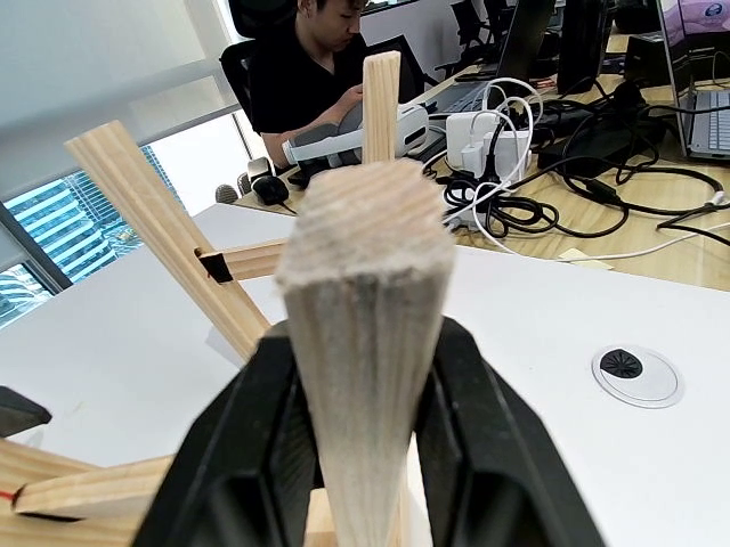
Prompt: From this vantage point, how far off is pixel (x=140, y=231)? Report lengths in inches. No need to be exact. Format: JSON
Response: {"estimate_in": 8}

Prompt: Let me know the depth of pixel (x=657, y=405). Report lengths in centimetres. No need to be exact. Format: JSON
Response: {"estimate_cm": 24}

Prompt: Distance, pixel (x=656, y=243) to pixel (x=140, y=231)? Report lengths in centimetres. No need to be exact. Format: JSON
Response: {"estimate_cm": 49}

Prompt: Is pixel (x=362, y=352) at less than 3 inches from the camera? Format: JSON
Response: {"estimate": true}

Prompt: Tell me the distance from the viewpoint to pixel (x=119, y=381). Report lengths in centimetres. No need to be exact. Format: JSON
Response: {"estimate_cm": 38}

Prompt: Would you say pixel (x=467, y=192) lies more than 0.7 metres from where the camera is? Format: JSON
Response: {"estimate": false}

